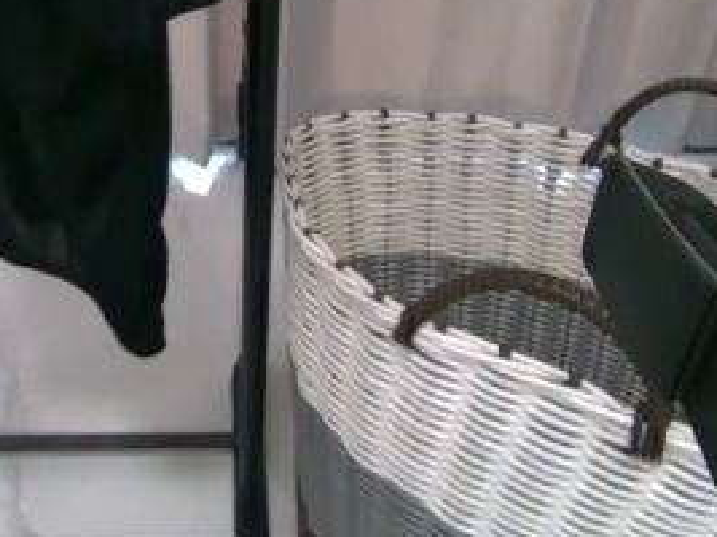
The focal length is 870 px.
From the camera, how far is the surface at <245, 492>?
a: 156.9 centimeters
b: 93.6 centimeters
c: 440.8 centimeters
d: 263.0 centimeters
b
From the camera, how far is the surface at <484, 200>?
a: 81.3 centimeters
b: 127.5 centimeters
a
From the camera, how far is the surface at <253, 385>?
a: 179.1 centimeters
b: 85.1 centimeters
b
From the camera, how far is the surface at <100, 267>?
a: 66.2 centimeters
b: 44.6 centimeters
a
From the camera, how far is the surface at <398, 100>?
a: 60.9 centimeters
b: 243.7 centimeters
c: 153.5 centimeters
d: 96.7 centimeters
c
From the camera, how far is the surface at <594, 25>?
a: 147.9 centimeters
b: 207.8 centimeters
a
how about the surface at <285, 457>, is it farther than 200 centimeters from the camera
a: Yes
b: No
b
